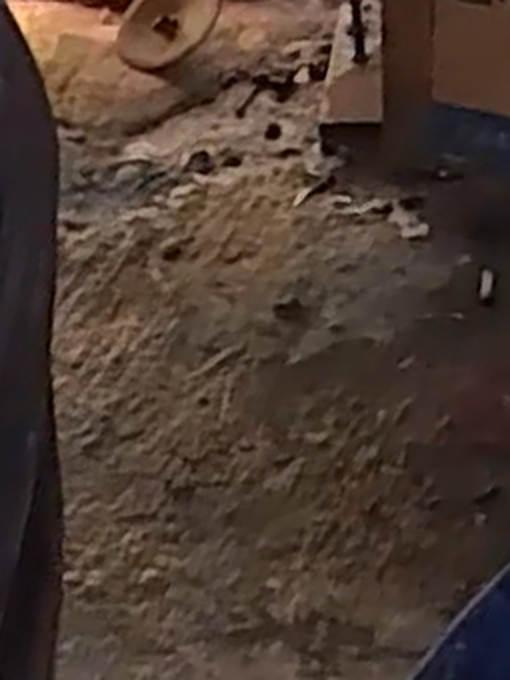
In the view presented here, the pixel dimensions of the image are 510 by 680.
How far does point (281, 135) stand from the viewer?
4.082 feet

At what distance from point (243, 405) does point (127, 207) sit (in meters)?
0.317

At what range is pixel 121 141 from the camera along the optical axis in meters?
1.277

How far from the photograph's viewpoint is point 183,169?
122.5 cm

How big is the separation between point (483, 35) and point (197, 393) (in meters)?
0.322

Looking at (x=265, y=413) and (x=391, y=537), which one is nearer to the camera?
(x=391, y=537)

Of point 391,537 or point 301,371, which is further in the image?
point 301,371

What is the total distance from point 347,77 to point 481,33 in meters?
0.359

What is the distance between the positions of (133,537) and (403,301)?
28.9 cm

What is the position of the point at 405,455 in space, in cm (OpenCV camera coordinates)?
(9.8, 7.5, 87.4)

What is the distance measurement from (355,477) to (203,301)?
9.57 inches

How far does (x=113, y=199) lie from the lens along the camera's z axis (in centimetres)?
120.0

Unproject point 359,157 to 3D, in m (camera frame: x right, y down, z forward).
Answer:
(0.091, -0.160, 1.157)

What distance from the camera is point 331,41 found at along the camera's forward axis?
133.9 centimetres

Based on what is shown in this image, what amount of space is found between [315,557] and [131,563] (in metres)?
0.114

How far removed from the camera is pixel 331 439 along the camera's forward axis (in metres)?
0.895

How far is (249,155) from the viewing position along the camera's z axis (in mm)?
1233

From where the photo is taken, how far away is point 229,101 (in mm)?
1302

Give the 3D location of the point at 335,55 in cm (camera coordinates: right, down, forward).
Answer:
(8.0, -28.3, 131.1)

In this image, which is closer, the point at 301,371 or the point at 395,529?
the point at 395,529

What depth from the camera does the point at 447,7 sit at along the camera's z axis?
921mm
